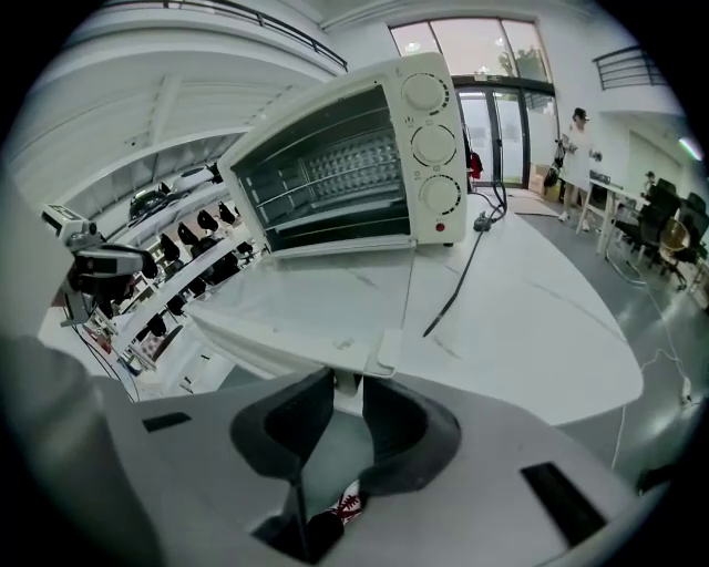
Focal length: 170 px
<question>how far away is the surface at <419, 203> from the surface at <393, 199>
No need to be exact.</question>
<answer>40 mm</answer>
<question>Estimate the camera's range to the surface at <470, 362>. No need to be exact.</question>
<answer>115 mm</answer>
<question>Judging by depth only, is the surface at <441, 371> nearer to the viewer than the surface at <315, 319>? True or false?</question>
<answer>true</answer>
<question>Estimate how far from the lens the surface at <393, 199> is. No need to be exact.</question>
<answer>225 mm</answer>
